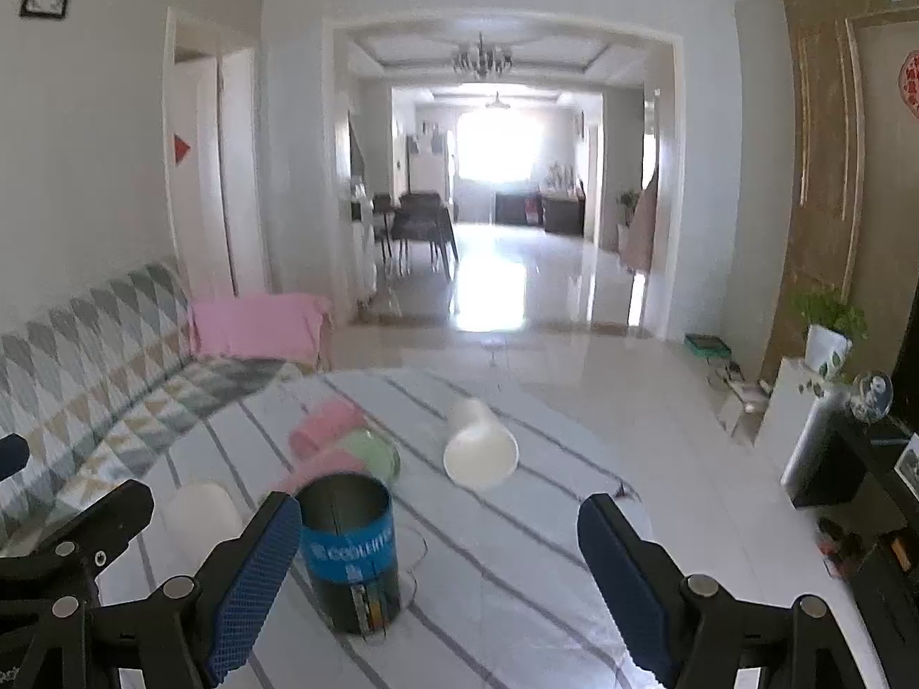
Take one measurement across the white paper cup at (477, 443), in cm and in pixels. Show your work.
Actual size ≈ 7.0 cm
Edges: (446, 472), (501, 423)
Size in pixels = √((501 - 446)² + (472 - 423)²) = 74 px
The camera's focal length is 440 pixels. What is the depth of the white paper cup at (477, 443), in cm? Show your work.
Distance = focal length × actual size / size in pixels = 440 × 7.0 / 74 = 41.6 cm
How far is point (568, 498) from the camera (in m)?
0.39
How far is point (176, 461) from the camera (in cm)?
44.3
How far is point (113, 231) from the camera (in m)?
1.27
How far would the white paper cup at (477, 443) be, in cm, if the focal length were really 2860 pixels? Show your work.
Distance = focal length × actual size / size in pixels = 2860 × 7.0 / 74 = 270.5 cm
